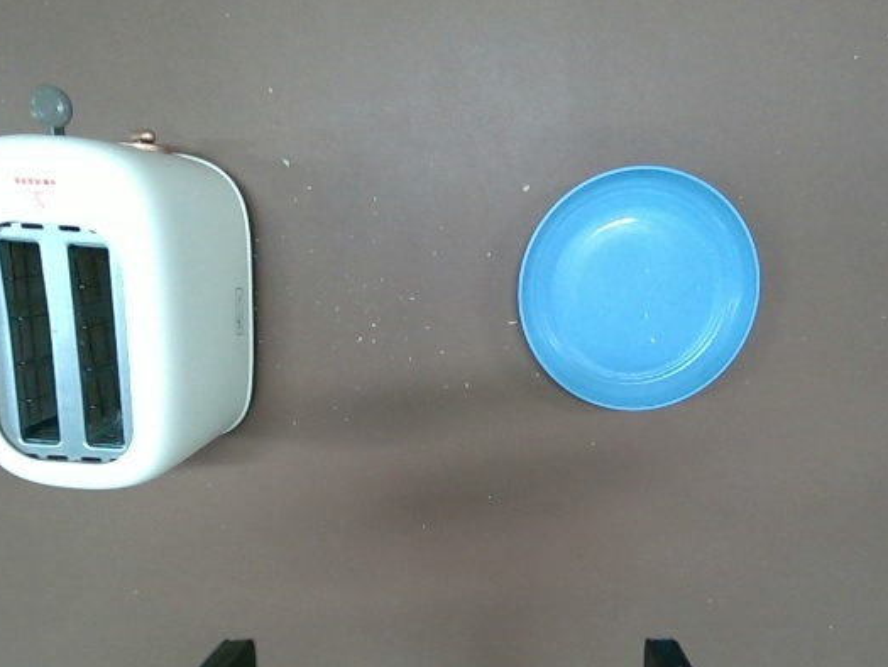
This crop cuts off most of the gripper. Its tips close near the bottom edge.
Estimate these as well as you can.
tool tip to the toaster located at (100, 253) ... 378 millimetres
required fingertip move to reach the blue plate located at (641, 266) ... Right: 133 millimetres; up: 144 millimetres; forward: 399 millimetres
